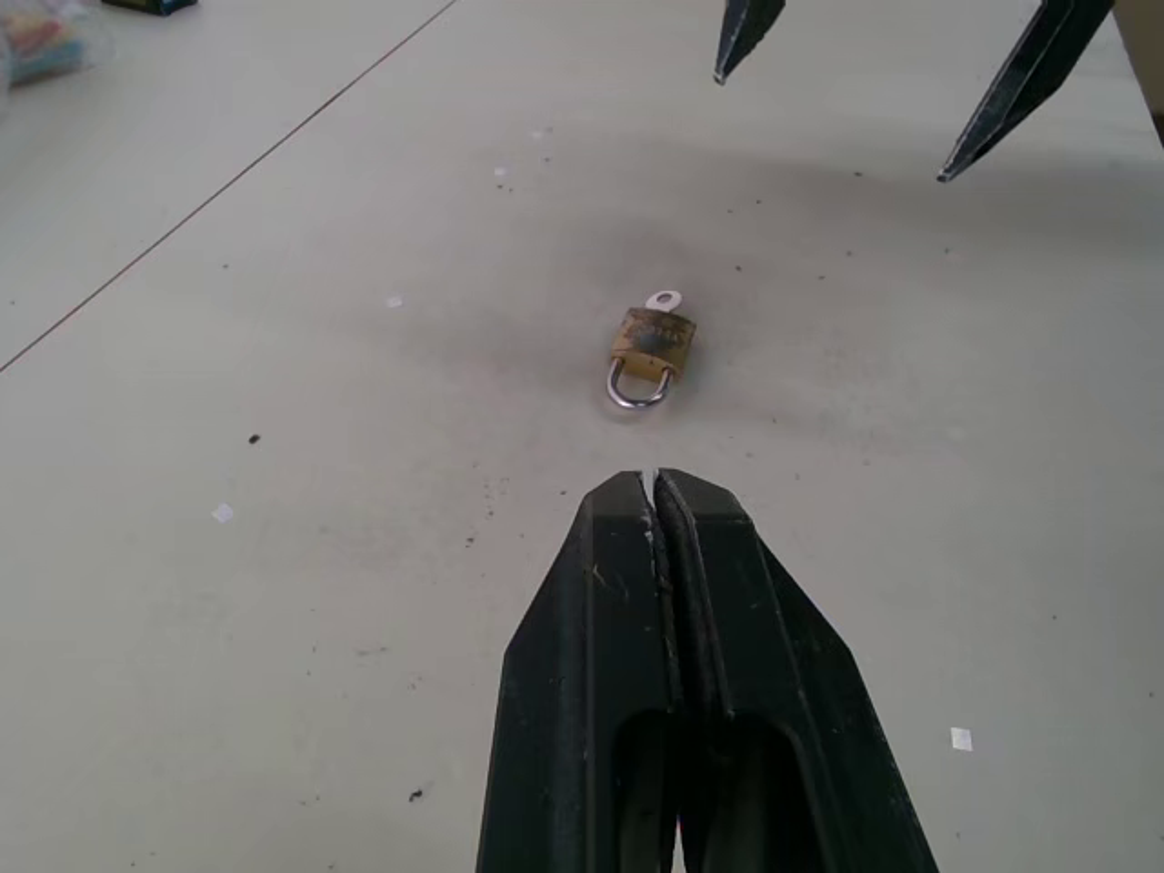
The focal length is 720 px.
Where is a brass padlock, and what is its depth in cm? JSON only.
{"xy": [652, 344], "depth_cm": 22.1}
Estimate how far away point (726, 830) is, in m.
0.062
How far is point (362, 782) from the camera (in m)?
0.146
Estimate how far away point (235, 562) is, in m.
0.178
